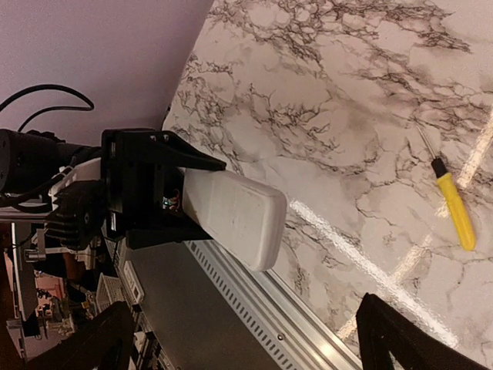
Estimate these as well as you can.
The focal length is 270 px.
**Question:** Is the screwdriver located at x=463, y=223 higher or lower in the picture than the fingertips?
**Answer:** higher

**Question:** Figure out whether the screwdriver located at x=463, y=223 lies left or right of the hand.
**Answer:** right

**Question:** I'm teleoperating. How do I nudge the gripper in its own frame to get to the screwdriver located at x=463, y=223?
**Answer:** 21.5 cm right, 3.4 cm down and 9.4 cm forward

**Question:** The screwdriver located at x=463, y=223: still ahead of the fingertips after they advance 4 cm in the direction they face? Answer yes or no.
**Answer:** yes

